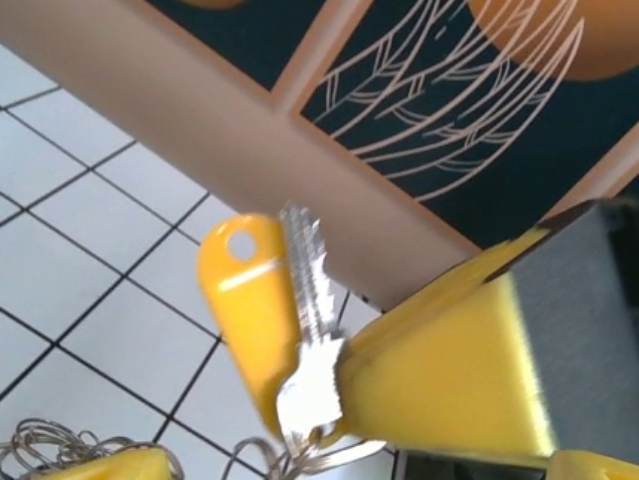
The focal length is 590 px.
What is the depth value of the dark wall panels at (472, 125)?
Options: 67 cm | 118 cm
67 cm

Where along the depth axis is the silvery metal key at (306, 319), counting from the camera?
Options: 6 cm | 17 cm | 8 cm | 12 cm
12 cm

Need depth of the spot at (444, 17) from the camera.
Options: 19 cm | 63 cm | 10 cm | 34 cm
63 cm

Which of the two, the spot at (192, 368) or the flat yellow plastic tag at (243, 301), is further from the camera?
Options: the spot at (192, 368) | the flat yellow plastic tag at (243, 301)
the spot at (192, 368)

Is the separation between the spot at (106, 421) and the camera under 50 cm?
Options: No | Yes
Yes

What's nearer the camera in this picture, the spot at (638, 292) or the spot at (411, 140)?
Options: the spot at (638, 292) | the spot at (411, 140)
the spot at (638, 292)

closest to cam between the spot at (426, 358) and the spot at (255, 476)?
Options: the spot at (255, 476) | the spot at (426, 358)
the spot at (426, 358)

